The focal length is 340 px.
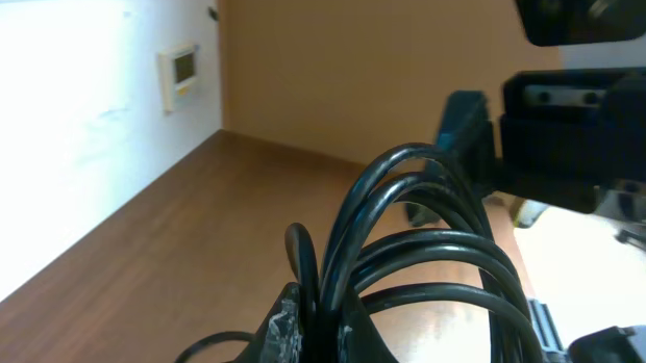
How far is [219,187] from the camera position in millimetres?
753

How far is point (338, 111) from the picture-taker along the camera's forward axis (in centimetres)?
87.6

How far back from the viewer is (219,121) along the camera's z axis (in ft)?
3.163

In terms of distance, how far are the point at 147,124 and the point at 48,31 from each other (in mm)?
245

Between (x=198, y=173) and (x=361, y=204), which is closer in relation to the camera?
(x=361, y=204)

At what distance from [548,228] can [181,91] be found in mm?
2395

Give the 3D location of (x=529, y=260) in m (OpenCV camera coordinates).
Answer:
(1.196, 0.458, 1.930)

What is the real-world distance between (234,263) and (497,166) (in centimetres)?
48.6

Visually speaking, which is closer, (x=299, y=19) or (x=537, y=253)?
(x=299, y=19)

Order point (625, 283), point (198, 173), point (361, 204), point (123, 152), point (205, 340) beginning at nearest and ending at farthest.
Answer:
point (361, 204)
point (205, 340)
point (123, 152)
point (198, 173)
point (625, 283)

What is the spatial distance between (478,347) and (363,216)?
53.2cm

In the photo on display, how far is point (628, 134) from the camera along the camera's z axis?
141 millimetres

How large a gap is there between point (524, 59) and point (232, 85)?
0.704m

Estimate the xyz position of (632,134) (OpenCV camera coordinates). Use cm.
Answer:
(13.1, -2.0, 14.0)

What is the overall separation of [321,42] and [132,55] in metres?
0.405

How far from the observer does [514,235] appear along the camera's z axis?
2.473ft

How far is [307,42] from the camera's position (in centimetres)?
80.8

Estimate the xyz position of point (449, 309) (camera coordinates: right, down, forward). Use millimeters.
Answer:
(213, 215, 564)

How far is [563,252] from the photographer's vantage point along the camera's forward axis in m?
2.035

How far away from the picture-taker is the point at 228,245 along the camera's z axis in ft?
2.019

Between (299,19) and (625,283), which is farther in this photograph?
(625,283)

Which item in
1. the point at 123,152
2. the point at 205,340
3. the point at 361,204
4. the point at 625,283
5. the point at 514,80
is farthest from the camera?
the point at 625,283

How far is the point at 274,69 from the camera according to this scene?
865 millimetres
